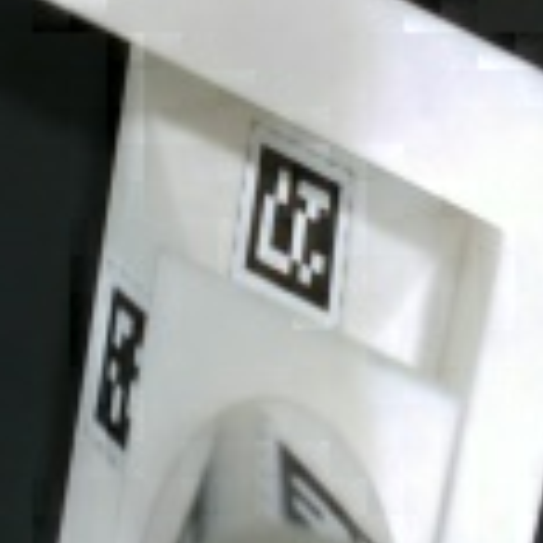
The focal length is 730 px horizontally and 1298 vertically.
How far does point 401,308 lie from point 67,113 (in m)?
0.086

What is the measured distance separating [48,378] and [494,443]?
0.109 metres

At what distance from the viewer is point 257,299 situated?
0.411ft

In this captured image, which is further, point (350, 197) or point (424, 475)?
point (350, 197)

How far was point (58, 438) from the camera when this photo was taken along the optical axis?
189 millimetres

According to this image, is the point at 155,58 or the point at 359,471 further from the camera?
the point at 155,58

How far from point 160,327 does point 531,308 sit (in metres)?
0.085

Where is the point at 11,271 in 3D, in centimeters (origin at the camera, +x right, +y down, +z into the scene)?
(-6.5, 0.0, 18.4)

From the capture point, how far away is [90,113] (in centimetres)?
18.0

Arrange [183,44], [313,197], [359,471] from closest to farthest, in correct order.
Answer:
[359,471], [183,44], [313,197]

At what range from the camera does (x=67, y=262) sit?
0.604 feet

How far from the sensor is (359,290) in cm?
17.3

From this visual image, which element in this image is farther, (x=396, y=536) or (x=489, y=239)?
(x=489, y=239)

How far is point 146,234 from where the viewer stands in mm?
168

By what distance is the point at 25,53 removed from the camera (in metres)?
0.179

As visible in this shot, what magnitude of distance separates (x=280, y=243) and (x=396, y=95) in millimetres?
33

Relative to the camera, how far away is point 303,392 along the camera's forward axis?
0.415 ft

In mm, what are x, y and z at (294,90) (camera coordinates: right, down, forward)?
(5, -21, 154)

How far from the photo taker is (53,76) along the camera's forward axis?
0.179 m

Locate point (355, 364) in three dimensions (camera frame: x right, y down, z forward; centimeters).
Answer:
(1.4, 0.9, 12.7)

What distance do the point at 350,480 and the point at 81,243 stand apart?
0.089 metres

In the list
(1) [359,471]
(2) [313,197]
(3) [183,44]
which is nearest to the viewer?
(1) [359,471]
